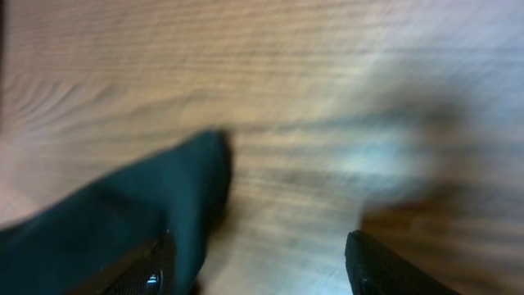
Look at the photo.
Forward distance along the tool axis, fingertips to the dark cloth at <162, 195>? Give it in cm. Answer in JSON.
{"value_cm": 5.4}
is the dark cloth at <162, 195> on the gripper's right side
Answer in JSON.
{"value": false}
